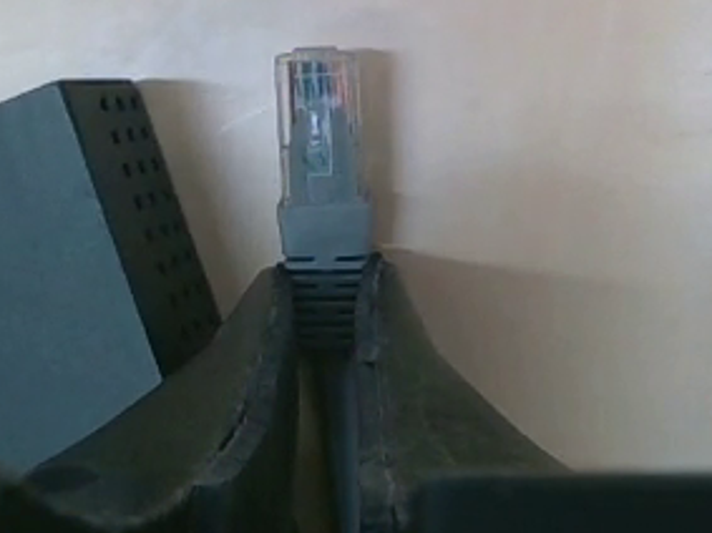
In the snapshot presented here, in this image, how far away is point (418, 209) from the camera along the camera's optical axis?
14.9 centimetres

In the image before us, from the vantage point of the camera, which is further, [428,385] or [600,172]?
[600,172]

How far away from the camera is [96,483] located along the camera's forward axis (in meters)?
0.07

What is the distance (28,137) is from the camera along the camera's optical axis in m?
0.13

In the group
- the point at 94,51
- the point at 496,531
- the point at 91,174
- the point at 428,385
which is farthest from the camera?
the point at 94,51

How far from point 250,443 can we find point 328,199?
0.06 m

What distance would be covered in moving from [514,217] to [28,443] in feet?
0.25

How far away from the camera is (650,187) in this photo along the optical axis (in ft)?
0.46

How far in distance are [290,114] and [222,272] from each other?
31mm

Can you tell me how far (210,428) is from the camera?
8.9cm

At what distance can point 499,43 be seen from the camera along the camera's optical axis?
142mm

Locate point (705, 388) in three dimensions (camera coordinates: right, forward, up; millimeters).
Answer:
(50, 144, -17)

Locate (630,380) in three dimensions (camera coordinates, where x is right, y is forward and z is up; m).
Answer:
(0.040, 0.146, -0.016)

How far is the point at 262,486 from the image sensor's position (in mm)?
74

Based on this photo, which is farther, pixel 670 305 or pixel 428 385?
pixel 670 305

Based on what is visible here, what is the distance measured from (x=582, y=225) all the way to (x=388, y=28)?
0.04m

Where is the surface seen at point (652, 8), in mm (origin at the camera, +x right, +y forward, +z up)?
(42, 137, 36)

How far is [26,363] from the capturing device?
140 mm

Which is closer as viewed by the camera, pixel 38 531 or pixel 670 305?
pixel 38 531

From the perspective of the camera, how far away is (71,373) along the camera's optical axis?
0.14 m

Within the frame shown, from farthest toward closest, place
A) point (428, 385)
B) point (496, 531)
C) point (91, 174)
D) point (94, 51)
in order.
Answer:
point (94, 51) → point (91, 174) → point (428, 385) → point (496, 531)

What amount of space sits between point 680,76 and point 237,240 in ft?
0.23
